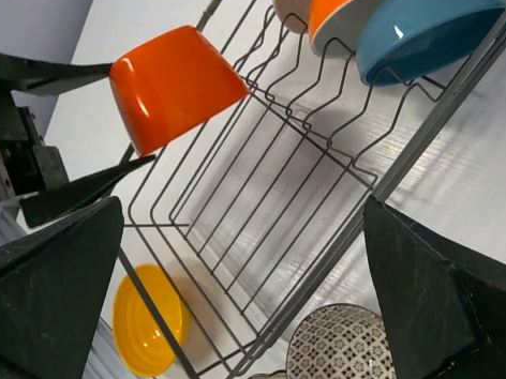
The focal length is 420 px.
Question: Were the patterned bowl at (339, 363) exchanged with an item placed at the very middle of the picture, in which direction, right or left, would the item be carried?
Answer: right

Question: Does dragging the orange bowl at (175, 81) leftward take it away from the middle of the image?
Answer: yes

